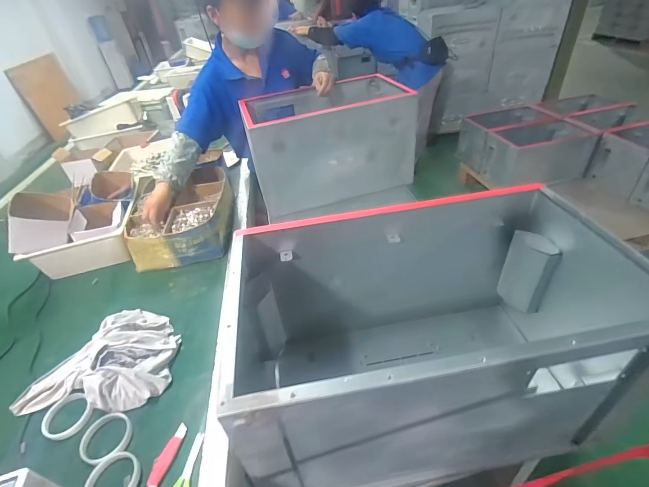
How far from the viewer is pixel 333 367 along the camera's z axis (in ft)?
2.265

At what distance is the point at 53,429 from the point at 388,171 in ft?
3.482

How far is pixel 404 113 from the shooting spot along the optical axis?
1054 mm

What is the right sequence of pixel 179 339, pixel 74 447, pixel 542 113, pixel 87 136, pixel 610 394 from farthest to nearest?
1. pixel 542 113
2. pixel 87 136
3. pixel 179 339
4. pixel 74 447
5. pixel 610 394

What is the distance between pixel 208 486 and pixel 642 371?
623 millimetres

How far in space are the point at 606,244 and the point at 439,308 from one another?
0.421m

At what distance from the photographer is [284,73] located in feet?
4.059

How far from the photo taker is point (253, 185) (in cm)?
135.1

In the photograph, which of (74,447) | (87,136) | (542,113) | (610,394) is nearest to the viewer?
(610,394)

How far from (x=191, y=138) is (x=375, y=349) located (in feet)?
2.852

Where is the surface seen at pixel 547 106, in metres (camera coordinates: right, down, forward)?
(1.517, -0.932, 2.329)

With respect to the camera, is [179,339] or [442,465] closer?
[442,465]

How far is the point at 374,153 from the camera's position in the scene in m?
1.109

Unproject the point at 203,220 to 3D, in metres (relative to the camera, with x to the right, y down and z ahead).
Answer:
(-0.347, -0.065, 0.984)

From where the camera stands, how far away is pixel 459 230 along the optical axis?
0.787 metres

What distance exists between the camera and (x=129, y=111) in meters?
1.758

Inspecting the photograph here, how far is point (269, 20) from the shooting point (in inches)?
47.54

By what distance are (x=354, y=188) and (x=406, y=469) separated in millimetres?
811

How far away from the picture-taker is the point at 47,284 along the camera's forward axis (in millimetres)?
984

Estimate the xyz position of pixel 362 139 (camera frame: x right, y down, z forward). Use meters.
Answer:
(0.121, -0.328, 1.078)

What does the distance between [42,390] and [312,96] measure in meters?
1.130

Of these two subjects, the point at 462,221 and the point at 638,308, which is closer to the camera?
the point at 638,308

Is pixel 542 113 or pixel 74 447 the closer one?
pixel 74 447
